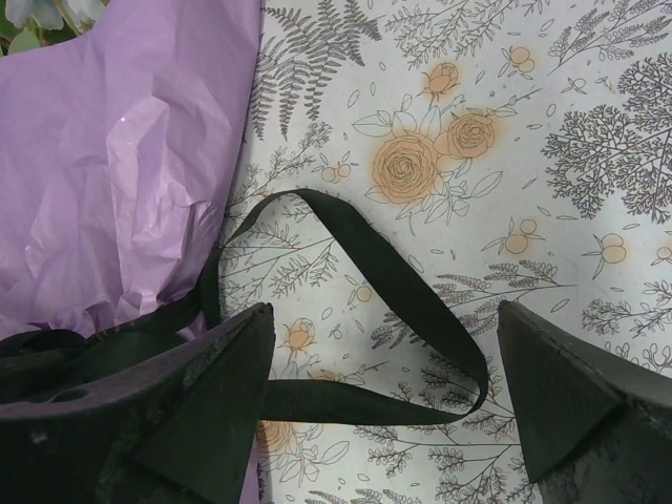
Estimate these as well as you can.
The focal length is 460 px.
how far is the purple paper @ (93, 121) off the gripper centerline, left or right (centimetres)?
left 18cm
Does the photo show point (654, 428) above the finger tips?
no
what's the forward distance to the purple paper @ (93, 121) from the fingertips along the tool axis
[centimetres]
16cm
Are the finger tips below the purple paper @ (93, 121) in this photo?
yes
